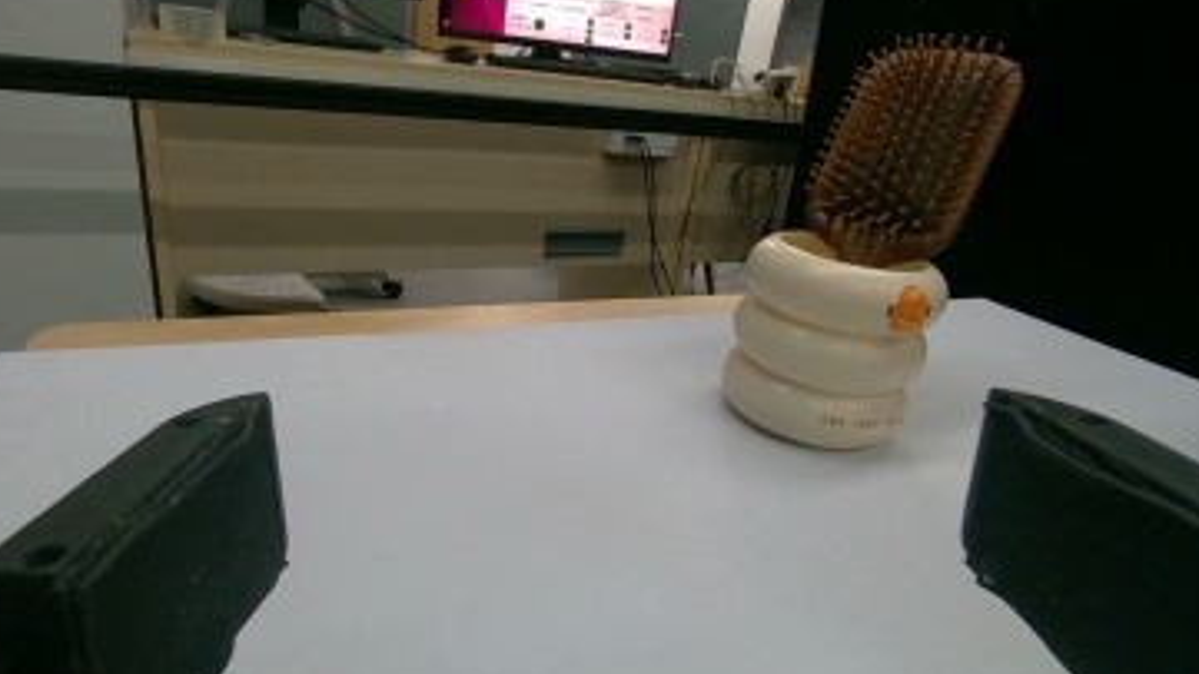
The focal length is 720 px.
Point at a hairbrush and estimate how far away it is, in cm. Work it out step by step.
Location: (934, 94)
Edge pixels: (839, 117), (981, 182)
Apparent size = √((981 - 839)² + (182 - 117)²) = 156 px
True size ≈ 8.0 cm
Distance from the camera = focal length × true size / apparent size = 720 × 8.0 / 156 = 36.9 cm
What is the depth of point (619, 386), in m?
0.429
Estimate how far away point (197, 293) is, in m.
1.925
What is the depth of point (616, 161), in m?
1.620
